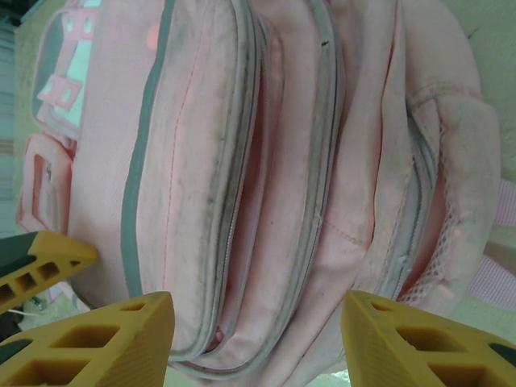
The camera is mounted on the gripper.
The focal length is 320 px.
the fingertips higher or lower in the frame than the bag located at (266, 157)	Lower.
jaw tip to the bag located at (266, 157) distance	7.8 cm.
